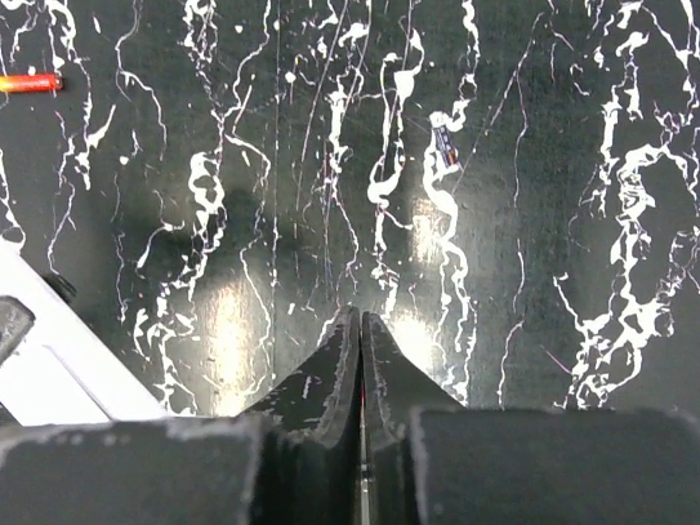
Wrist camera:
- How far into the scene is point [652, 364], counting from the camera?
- 36.3 centimetres
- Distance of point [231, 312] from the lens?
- 38.4 centimetres
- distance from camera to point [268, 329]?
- 38.3 centimetres
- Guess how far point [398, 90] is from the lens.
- 35.2 centimetres
